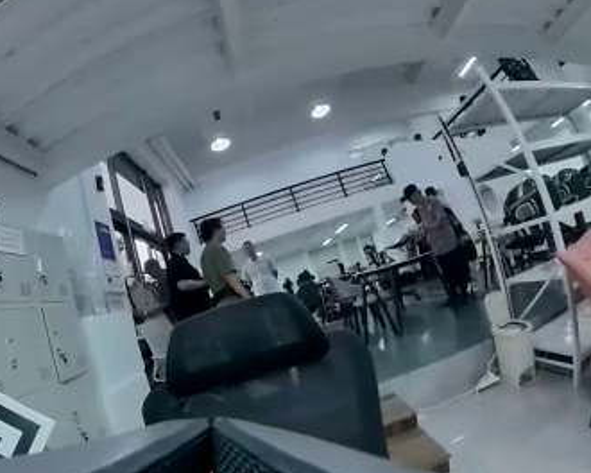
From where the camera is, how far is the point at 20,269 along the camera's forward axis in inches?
35.33

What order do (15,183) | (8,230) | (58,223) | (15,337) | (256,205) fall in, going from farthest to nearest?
1. (256,205)
2. (58,223)
3. (15,183)
4. (8,230)
5. (15,337)

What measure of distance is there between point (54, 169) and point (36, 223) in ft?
1.69

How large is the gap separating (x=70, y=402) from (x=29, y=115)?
207.8 cm

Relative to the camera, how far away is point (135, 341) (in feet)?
5.54

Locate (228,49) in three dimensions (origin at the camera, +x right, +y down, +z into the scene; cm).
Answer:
(-39.4, -134.3, 176.2)

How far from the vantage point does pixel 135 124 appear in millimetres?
1870

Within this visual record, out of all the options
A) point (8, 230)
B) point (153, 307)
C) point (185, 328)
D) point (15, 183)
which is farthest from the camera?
point (153, 307)

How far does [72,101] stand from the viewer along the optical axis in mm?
1536

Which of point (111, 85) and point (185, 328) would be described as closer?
point (185, 328)

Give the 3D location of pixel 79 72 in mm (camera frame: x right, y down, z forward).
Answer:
(-1353, -1218, 1387)

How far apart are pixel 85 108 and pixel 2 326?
5.789 ft

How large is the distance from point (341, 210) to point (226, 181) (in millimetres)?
2119

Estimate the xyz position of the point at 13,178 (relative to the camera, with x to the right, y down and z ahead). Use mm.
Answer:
(-2122, -593, 1416)

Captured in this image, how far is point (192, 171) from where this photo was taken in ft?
15.35

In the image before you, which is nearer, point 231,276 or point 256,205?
point 231,276

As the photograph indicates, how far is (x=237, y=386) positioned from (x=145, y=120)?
2.12 meters

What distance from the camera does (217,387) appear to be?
50.0 centimetres

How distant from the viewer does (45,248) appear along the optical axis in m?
1.13

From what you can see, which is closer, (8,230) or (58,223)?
(8,230)

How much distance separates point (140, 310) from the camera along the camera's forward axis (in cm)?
261.1

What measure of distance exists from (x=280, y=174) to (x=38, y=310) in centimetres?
450.9

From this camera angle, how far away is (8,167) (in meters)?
1.38
